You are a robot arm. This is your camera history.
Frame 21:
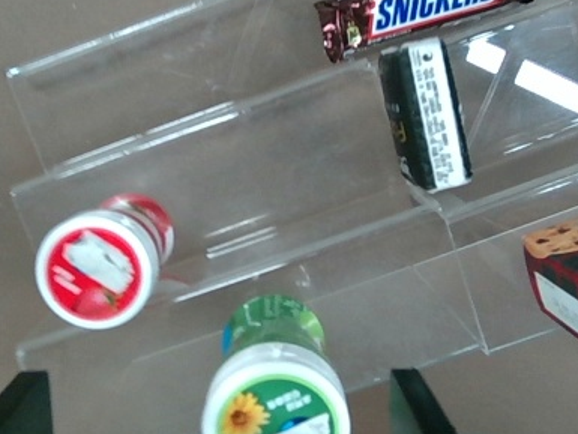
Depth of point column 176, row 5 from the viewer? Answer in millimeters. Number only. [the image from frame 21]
407

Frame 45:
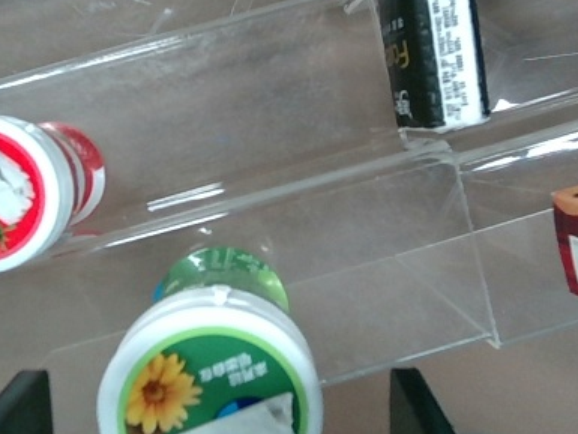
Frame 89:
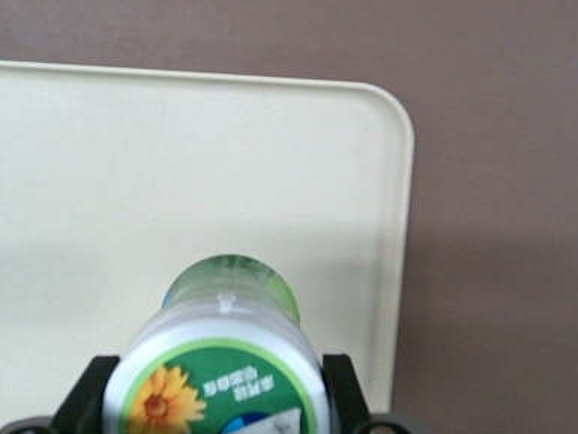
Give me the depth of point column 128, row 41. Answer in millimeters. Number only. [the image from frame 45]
346

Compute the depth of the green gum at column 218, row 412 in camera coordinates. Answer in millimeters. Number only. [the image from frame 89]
135

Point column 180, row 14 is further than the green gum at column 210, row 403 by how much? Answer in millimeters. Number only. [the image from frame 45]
208

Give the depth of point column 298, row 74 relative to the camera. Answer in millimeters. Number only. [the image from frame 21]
419

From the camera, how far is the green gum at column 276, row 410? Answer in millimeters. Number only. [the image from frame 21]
216

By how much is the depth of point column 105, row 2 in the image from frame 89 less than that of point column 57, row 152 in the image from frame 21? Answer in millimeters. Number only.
94

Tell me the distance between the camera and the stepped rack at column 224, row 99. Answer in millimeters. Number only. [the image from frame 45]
355

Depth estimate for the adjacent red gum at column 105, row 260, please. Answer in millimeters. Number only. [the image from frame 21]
266

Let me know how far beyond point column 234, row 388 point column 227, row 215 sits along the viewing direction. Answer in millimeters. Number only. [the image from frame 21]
220

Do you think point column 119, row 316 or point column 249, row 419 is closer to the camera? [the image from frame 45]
point column 249, row 419

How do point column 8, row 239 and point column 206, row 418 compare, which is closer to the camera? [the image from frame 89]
point column 206, row 418

